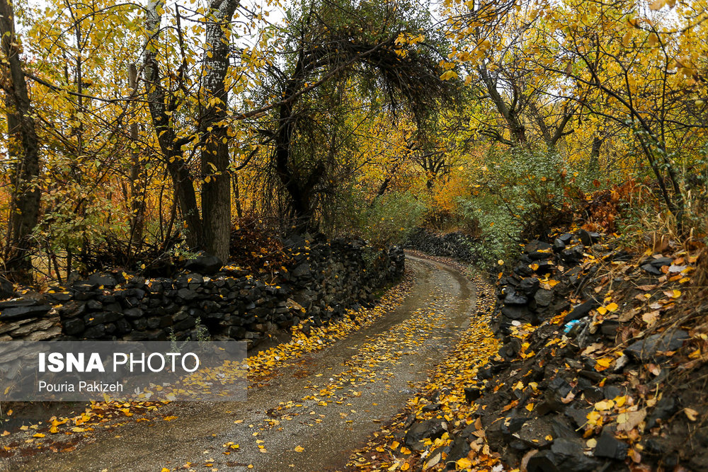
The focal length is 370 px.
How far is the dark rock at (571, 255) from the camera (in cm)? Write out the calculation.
Opposite edges: (560, 253), (583, 253)
True size ≈ 30.9 cm
Size in the image = 583 - 560 = 23 px
Depth = focal length · true size / size in the image = 370 · 30.9 / 23 = 497.1 cm
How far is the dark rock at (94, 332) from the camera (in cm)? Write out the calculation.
Opposite edges: (83, 336), (105, 328)
True size ≈ 32.4 cm
Size in the image = √((105 - 83)² + (336 - 328)²) = 23 px
Depth = focal length · true size / size in the image = 370 · 32.4 / 23 = 521.2 cm
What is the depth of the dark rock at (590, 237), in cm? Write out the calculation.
Opposite edges: (577, 232), (600, 237)
True size ≈ 32.2 cm
Size in the image = √((600 - 577)² + (237 - 232)²) = 24 px
Depth = focal length · true size / size in the image = 370 · 32.2 / 24 = 496.4 cm
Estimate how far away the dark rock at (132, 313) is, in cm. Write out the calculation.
Opposite edges: (124, 314), (143, 312)
True size ≈ 29.4 cm
Size in the image = √((143 - 124)² + (314 - 312)²) = 19 px
Depth = focal length · true size / size in the image = 370 · 29.4 / 19 = 572.5 cm
